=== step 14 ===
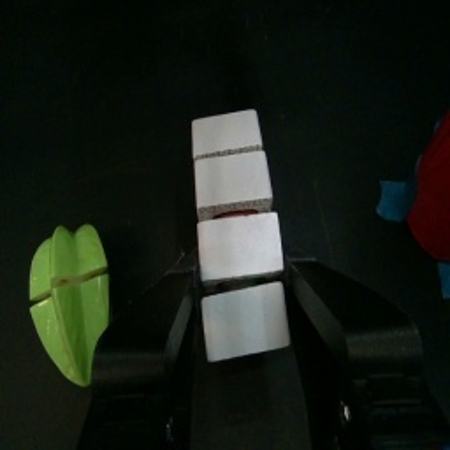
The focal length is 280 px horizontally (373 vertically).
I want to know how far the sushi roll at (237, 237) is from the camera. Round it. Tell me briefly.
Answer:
5 in.
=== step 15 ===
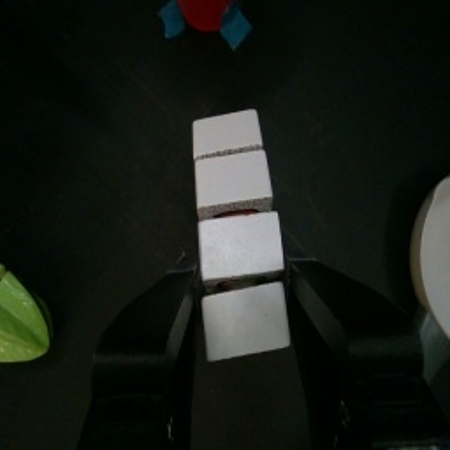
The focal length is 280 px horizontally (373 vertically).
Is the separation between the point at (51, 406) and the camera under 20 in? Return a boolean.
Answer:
True
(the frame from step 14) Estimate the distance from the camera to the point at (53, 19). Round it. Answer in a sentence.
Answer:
It's roughly 10 in from the lens.
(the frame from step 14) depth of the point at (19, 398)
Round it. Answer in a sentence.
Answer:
I'd estimate 7 in.
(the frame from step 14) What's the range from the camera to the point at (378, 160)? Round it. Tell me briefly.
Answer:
8 in, roughly.
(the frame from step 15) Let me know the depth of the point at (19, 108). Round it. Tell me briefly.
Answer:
About 9 in from the camera.
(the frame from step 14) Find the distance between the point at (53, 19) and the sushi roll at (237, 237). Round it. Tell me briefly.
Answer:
Around 10 in.
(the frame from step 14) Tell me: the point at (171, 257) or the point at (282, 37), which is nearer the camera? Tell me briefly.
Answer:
The point at (171, 257), I think.
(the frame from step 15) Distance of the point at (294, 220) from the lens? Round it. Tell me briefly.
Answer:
Roughly 9 in from the viewpoint.
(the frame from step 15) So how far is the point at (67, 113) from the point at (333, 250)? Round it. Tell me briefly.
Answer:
Roughly 9 in in a straight line.
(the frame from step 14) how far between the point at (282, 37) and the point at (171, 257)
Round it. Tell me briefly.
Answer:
7 in
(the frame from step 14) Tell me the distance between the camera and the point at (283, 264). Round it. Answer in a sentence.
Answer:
That's 5 in.
